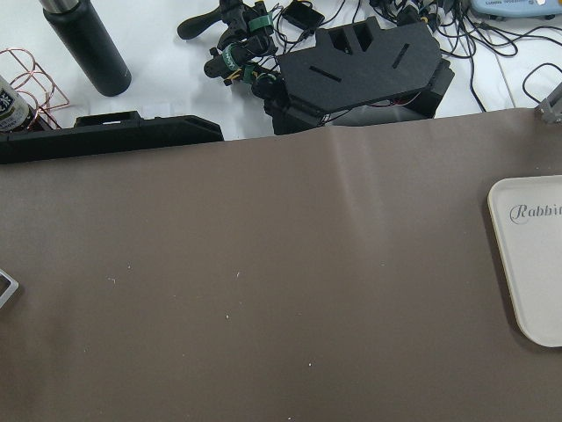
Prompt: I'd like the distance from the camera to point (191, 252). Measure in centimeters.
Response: ~55.2cm

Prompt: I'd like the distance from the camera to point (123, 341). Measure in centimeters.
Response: ~51.5cm

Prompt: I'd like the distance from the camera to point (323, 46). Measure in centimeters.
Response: ~63.4cm

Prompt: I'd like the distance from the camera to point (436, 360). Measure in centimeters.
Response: ~49.6cm

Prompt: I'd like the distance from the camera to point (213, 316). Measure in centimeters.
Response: ~52.2cm

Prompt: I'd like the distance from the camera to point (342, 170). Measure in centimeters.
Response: ~58.6cm

